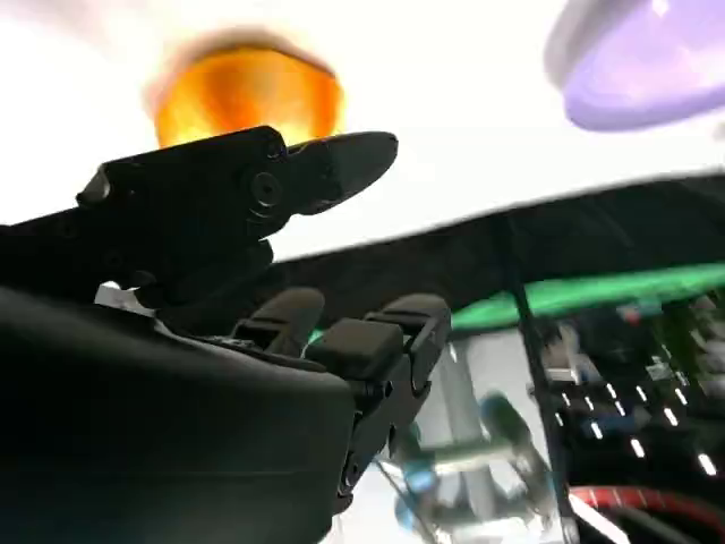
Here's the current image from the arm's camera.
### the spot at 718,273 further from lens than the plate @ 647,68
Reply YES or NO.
YES

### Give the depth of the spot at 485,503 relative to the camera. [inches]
around 59.9 in

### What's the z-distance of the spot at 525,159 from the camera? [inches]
around 15.1 in

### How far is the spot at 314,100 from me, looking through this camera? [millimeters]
around 233 mm

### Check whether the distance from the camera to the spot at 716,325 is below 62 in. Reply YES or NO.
NO

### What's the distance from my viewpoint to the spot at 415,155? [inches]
around 13.2 in

